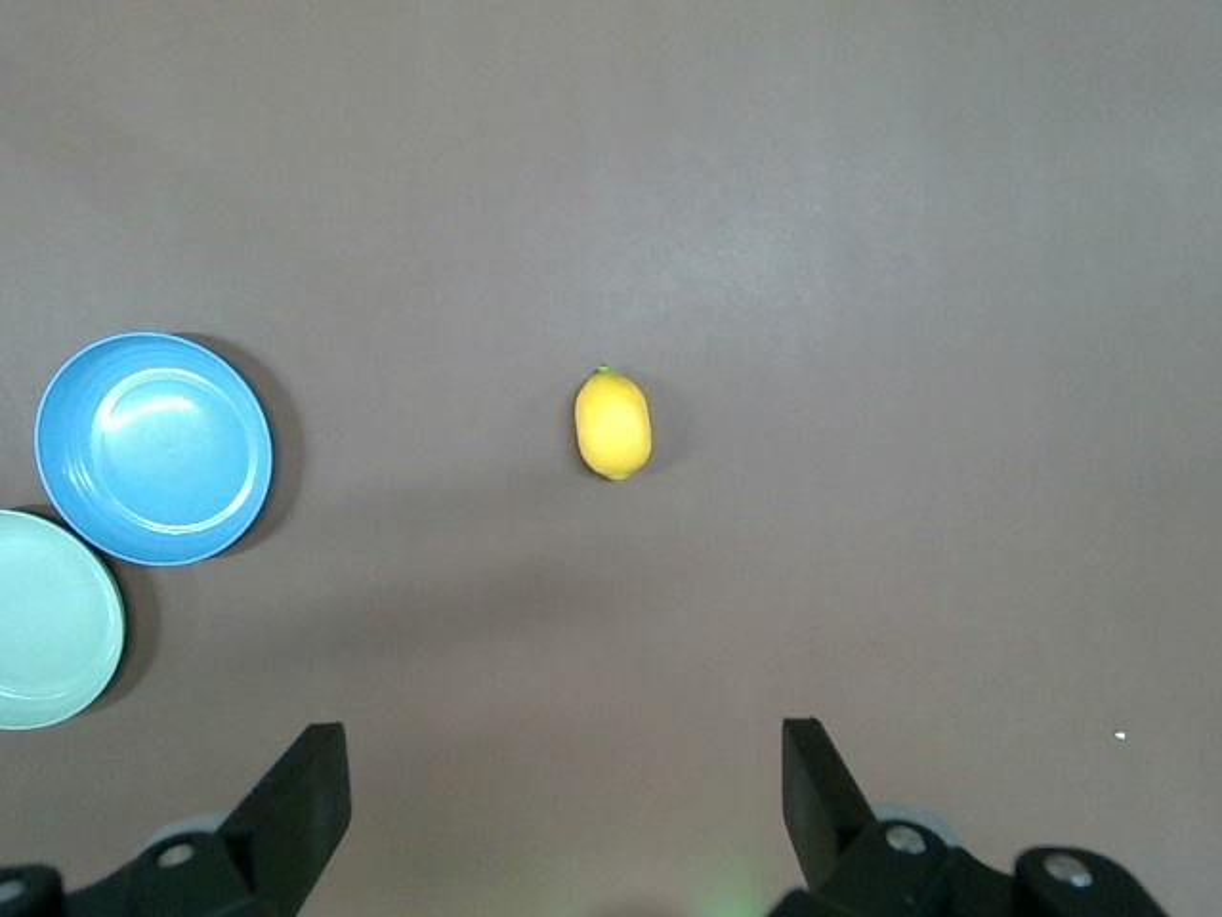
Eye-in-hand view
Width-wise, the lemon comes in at 6.1 cm.
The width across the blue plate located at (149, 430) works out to 20.0 cm.
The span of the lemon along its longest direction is 8.7 cm.
